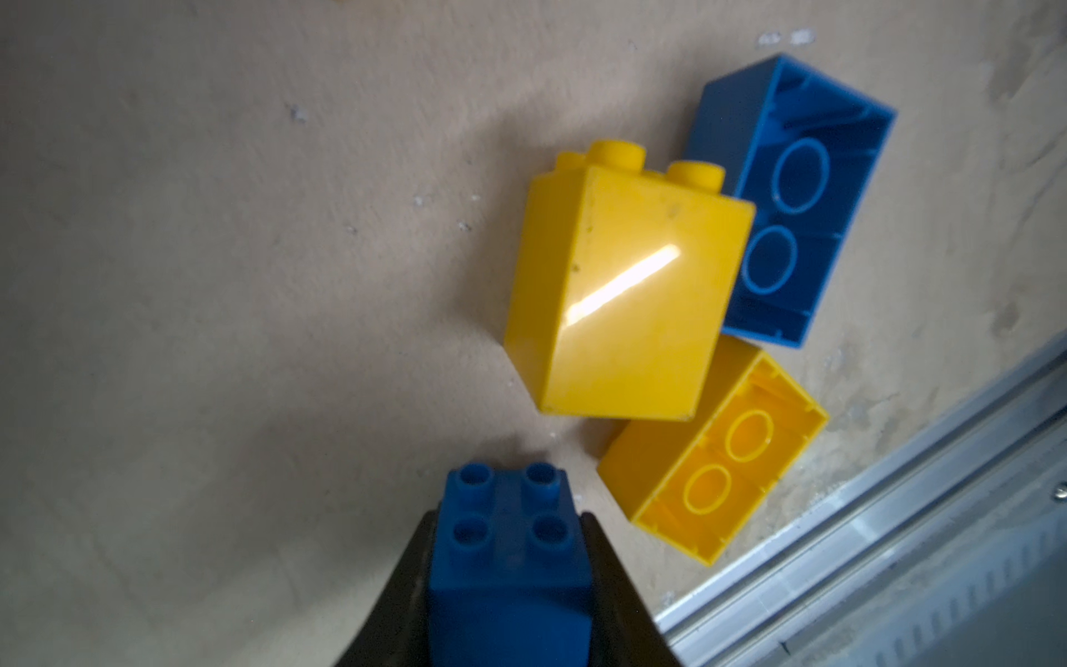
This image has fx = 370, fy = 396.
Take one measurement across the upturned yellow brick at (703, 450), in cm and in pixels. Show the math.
Real size ≈ 4.8 cm
Opposite edges: (641, 528), (775, 361)
Size in the image = √((775 - 641)² + (528 - 361)²) = 214 px
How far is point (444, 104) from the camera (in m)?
0.076
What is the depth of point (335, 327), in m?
0.083
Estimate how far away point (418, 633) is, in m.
0.060
